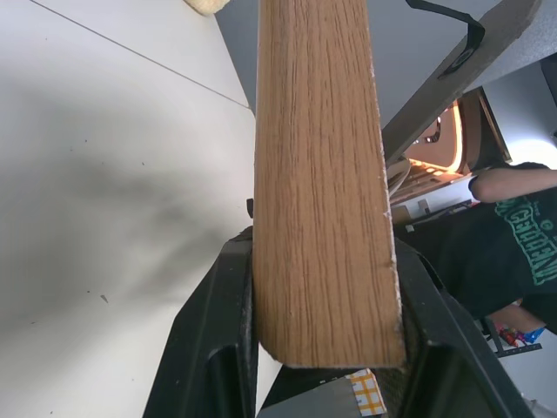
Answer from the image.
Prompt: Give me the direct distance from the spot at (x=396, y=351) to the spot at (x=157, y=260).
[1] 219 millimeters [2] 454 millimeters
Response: 1

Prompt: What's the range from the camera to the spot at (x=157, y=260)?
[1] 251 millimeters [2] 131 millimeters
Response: 1

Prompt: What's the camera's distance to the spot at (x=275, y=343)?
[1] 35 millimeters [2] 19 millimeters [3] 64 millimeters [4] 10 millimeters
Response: 3

